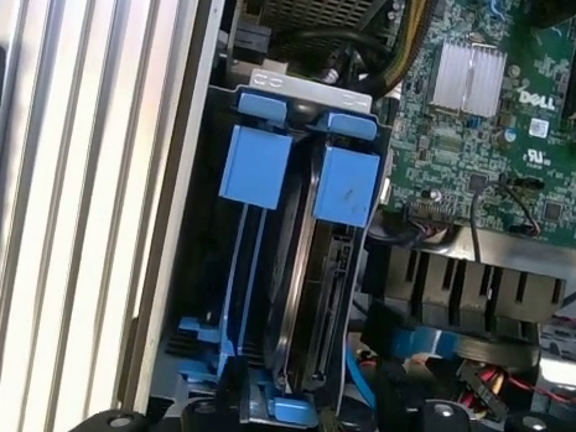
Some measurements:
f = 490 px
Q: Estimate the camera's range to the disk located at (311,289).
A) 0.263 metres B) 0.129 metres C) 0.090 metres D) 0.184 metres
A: D) 0.184 metres
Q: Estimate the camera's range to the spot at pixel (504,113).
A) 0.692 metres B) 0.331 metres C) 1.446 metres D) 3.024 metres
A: B) 0.331 metres
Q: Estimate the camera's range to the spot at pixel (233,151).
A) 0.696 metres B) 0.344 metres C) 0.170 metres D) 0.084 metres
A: C) 0.170 metres
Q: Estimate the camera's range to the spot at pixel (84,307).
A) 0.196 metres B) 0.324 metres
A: B) 0.324 metres
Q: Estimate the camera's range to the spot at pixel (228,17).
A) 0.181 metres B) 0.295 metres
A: A) 0.181 metres
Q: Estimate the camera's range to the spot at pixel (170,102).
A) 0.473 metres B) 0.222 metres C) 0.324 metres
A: C) 0.324 metres
